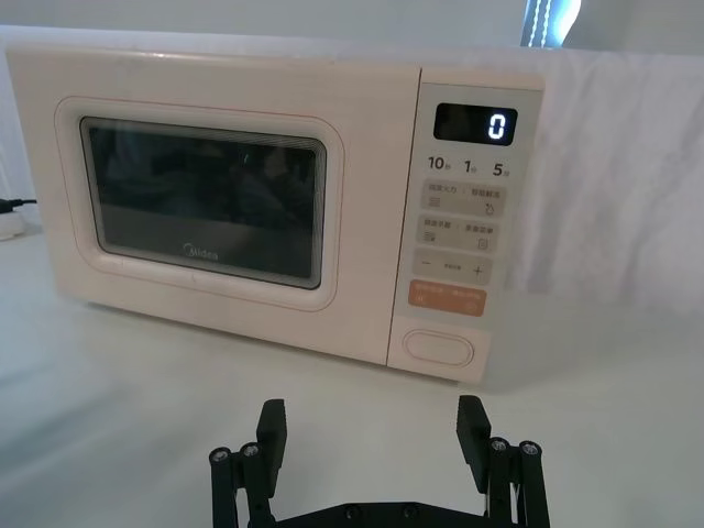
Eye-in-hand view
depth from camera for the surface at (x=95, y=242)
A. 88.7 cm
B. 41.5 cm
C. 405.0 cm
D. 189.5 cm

B

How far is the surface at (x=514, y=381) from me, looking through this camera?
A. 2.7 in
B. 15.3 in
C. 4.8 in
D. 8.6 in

B

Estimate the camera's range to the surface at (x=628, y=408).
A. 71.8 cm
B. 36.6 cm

B

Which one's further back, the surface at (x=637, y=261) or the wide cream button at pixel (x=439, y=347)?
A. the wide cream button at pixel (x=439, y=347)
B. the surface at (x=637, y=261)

B

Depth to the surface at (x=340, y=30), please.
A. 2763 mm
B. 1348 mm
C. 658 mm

C

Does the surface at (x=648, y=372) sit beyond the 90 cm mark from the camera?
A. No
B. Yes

A

